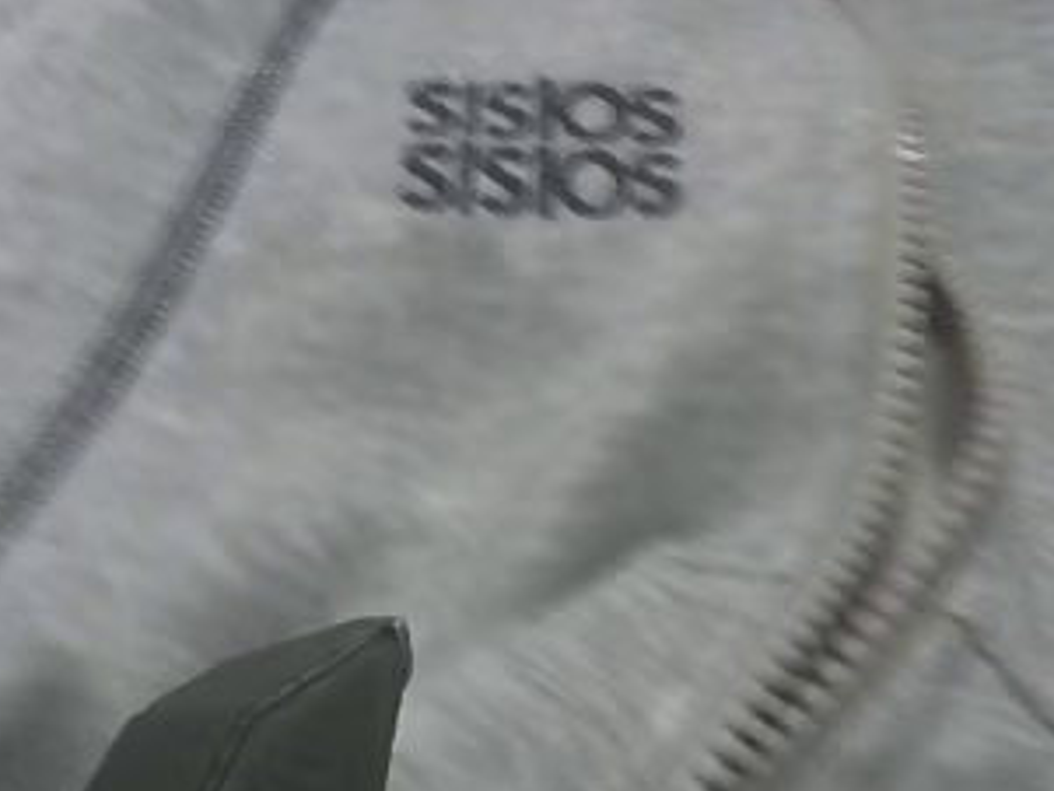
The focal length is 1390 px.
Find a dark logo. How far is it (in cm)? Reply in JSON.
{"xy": [523, 145], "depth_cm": 20.4}
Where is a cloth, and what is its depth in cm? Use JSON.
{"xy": [765, 222], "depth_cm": 20.1}
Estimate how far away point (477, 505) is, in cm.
17.8
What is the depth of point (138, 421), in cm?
17.9
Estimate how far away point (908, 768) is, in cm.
16.9
